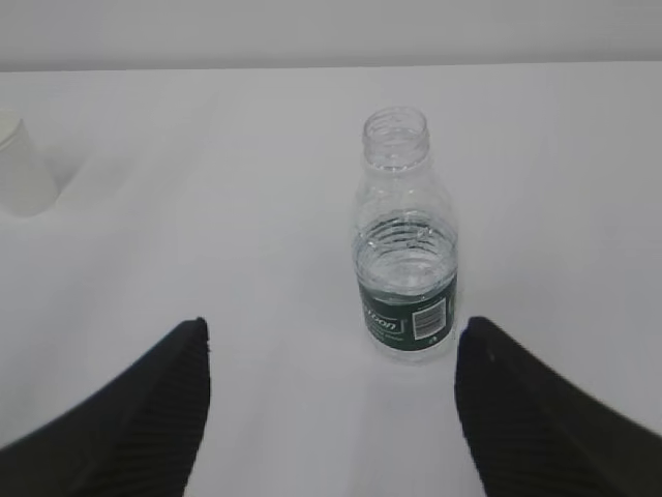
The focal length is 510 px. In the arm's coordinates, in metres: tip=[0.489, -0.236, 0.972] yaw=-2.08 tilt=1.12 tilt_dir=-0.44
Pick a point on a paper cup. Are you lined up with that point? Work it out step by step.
Paper cup: pixel (21, 165)
Where the gripper would land if lowered straight down: below the picture
Gap right in the picture ≈ -0.289 m
Gap up in the picture ≈ 0.277 m
Picture right, in the arm's axes = (cos(yaw), sin(yaw)) = (cos(-2.08), sin(-2.08)) = (-0.487, -0.873)
Picture up, in the arm's axes = (-sin(yaw), cos(yaw)) = (0.873, -0.487)
Move = gap right × picture right + gap up × picture up = -0.289 × (-0.487, -0.873) + 0.277 × (0.873, -0.487) = (0.383, 0.117) m
New position = tip + move = (0.489, -0.236) + (0.383, 0.117) = (0.872, -0.119) m
Distance to move = √(0.383² + 0.117²) = 0.400 m
Lined up (within 0.02 m)? 0.400 ≥ 0.02, so no
